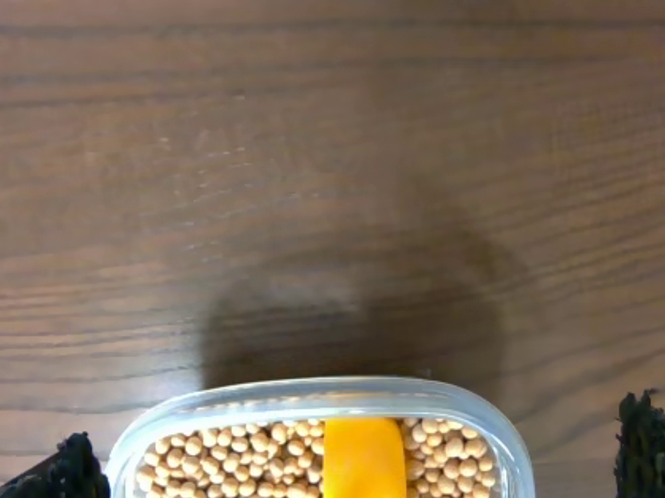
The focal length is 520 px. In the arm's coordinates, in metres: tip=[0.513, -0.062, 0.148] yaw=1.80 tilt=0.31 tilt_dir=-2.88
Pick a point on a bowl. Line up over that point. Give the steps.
Bowl: pixel (389, 397)
Going straight down, the gripper lands at: (346, 318)
Error right in the picture ≈ 0.016 m
Error up in the picture ≈ -0.016 m
Picture right, in the arm's axes = (cos(yaw), sin(yaw)) = (cos(1.80), sin(1.80)) = (-0.227, 0.974)
Picture up, in the arm's axes = (-sin(yaw), cos(yaw)) = (-0.974, -0.227)
Move = error right · picture right + error up · picture up = 0.016 · (-0.227, 0.974) + (-0.016) · (-0.974, -0.227) = (0.012, 0.019) m
New position = tip + move = (0.513, -0.062) + (0.012, 0.019) = (0.525, -0.043) m
Length of the move = √(0.012² + 0.019²) = 0.022 m
Lined up to begin with (within 0.02 m)? 0.022 ≥ 0.02, so no
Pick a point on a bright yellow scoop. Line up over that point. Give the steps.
Bright yellow scoop: pixel (365, 460)
Going straight down, the gripper lands at: (346, 318)
Error right in the picture ≈ 0.007 m
Error up in the picture ≈ -0.041 m
Picture right, in the arm's axes = (cos(yaw), sin(yaw)) = (cos(1.80), sin(1.80)) = (-0.227, 0.974)
Picture up, in the arm's axes = (-sin(yaw), cos(yaw)) = (-0.974, -0.227)
Move = error right · picture right + error up · picture up = 0.007 · (-0.227, 0.974) + (-0.041) · (-0.974, -0.227) = (0.038, 0.016) m
New position = tip + move = (0.513, -0.062) + (0.038, 0.016) = (0.551, -0.046) m
Length of the move = √(0.038² + 0.016²) = 0.041 m
Lined up to begin with (within 0.02 m)? 0.041 ≥ 0.02, so no
